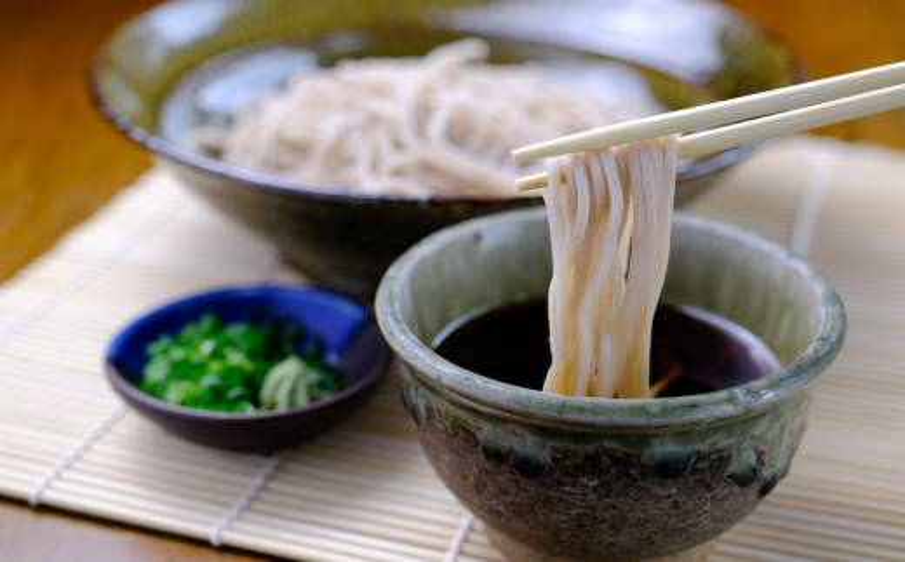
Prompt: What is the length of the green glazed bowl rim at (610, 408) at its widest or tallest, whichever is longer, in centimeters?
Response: Roughly 9.9 cm

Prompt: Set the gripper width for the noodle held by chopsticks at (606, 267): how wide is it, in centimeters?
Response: Roughly 2.7 cm

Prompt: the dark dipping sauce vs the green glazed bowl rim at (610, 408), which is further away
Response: The dark dipping sauce

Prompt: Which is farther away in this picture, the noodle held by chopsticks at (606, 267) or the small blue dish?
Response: The small blue dish

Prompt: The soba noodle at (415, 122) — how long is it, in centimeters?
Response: Roughly 15.8 cm

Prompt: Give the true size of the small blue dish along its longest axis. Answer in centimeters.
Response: Roughly 8.3 cm

